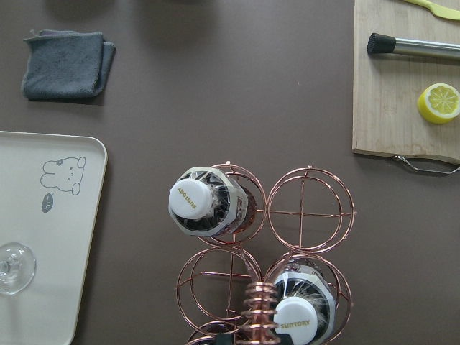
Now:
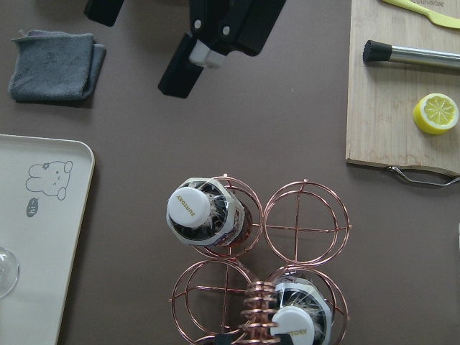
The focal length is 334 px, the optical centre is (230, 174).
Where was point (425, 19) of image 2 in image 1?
[427, 11]
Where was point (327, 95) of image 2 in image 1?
[333, 87]
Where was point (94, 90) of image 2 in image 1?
[105, 87]
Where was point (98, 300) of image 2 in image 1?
[114, 290]
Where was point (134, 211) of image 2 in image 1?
[147, 204]
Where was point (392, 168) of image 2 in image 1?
[398, 157]
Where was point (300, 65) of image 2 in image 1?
[305, 59]
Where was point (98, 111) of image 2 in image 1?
[109, 108]
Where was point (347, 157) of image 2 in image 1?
[354, 147]
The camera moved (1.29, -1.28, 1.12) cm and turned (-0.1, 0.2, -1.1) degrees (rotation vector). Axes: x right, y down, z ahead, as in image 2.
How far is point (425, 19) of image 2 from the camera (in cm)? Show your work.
In image 1: (427, 11)
Lens distortion: small
Without the rotation = (427, 11) rotated by (0.1, -0.2, 1.1) degrees = (429, 14)
Parallax in y = 14 - 19 = -5 px, too small to triangulate
Depth ≈ 57.3 cm
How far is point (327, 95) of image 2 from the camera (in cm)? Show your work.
In image 1: (333, 87)
Lens distortion: small
Without the rotation = (333, 87) rotated by (0.1, -0.2, 1.1) degrees = (333, 88)
Parallax in y = 88 - 95 = -7 px, too small to triangulate
Depth ≈ 53.7 cm
